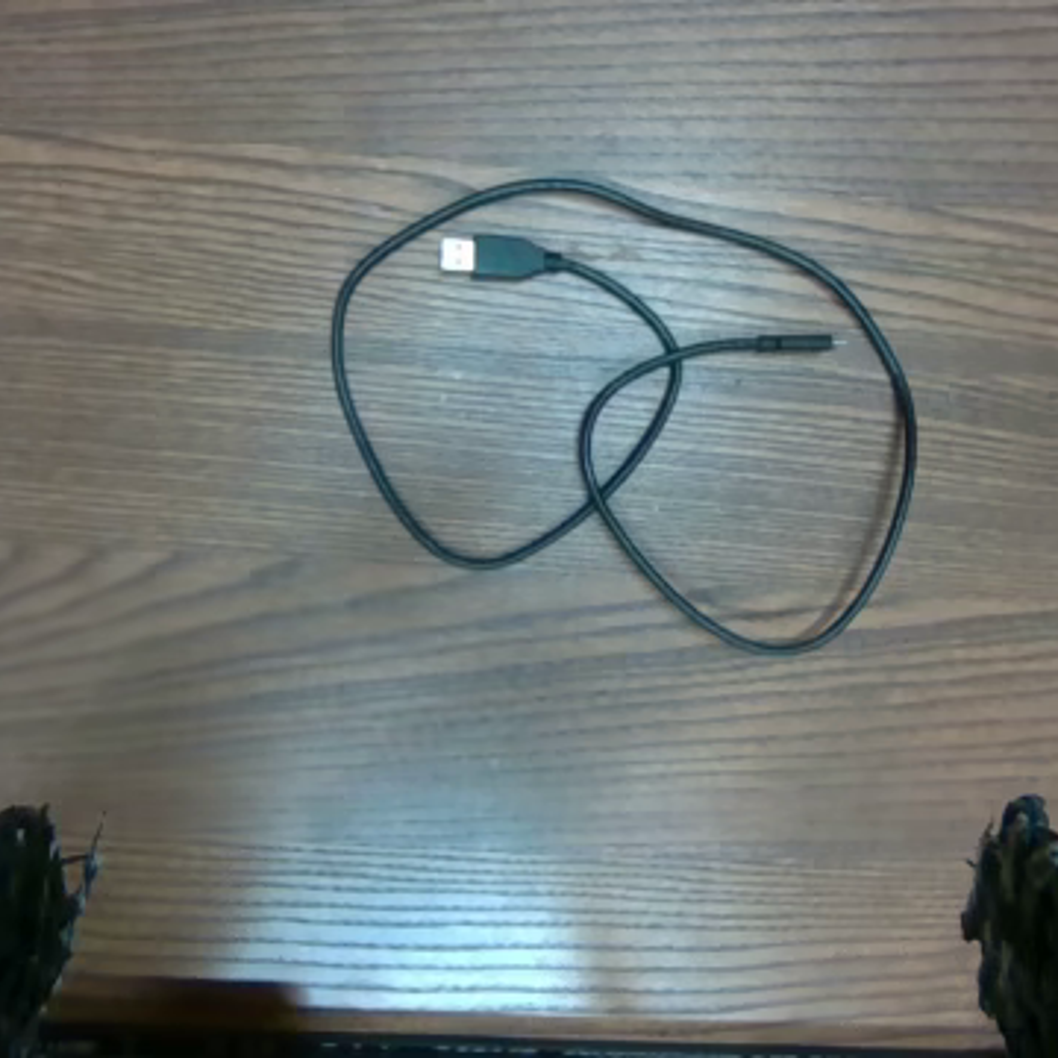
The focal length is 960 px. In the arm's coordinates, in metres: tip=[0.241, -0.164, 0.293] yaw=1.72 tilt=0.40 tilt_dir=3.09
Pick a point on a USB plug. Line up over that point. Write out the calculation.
USB plug: pixel (483, 254)
Spot straight below the gripper: (473, 562)
Error right in the picture ≈ 0.003 m
Error up in the picture ≈ 0.123 m
Picture right, in the arm's axes = (cos(yaw), sin(yaw)) = (cos(1.72), sin(1.72)) = (-0.149, 0.989)
Picture up, in the arm's axes = (-sin(yaw), cos(yaw)) = (-0.989, -0.149)
Move = error right × picture right + error up × picture up = 0.003 × (-0.149, 0.989) + 0.123 × (-0.989, -0.149) = (-0.122, -0.015) m
Target = tip + move = (0.241, -0.164) + (-0.122, -0.015) = (0.119, -0.179) m
Distance to move = √((-0.122)² + (-0.015)²) = 0.123 m
Lined up to begin with (within 0.02 m)? 0.123 ≥ 0.02, so no
